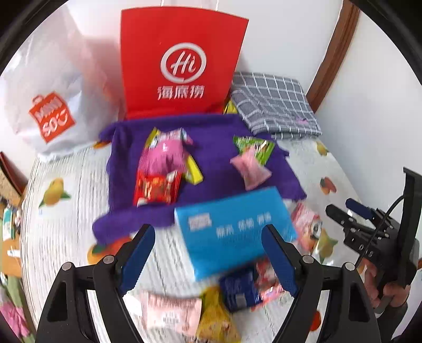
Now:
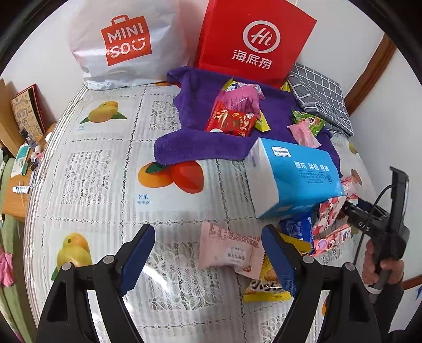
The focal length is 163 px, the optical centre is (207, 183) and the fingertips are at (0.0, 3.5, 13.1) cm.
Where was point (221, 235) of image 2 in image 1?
[157, 303]
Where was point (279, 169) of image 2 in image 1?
[195, 248]
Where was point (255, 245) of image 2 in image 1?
[191, 307]
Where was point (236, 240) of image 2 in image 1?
[169, 306]
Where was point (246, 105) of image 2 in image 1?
[168, 164]
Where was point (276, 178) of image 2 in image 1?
[191, 257]
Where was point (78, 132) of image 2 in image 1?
[39, 216]
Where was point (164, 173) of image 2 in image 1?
[107, 251]
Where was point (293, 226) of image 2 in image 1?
[232, 283]
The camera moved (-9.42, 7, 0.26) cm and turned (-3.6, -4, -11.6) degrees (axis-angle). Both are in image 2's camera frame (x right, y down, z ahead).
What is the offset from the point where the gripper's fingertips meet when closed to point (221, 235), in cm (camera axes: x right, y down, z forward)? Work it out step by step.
Same point in image 1: (157, 303)
Lens distortion: too large to triangulate
Depth ≈ 16.6 cm
Right of the camera ≈ 1.5 cm
Down from the camera ≈ 5.6 cm
From the fingertips = (right, down, depth) - fingertips = (1.5, 5.6, 16.6) - (0.0, 3.5, 13.1) = (1.5, 2.1, 3.5) cm
Between the fingers? no
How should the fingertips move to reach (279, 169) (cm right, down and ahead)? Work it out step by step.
Same point in image 1: (195, 248)
Lens distortion: too large to triangulate
Depth ≈ 16.9 cm
Right of the camera ≈ 8.0 cm
Down from the camera ≈ -1.5 cm
From the fingertips = (right, down, depth) - fingertips = (8.0, -1.5, 16.9) - (0.0, 3.5, 13.1) = (8.0, -5.0, 3.8) cm
Between the fingers? no
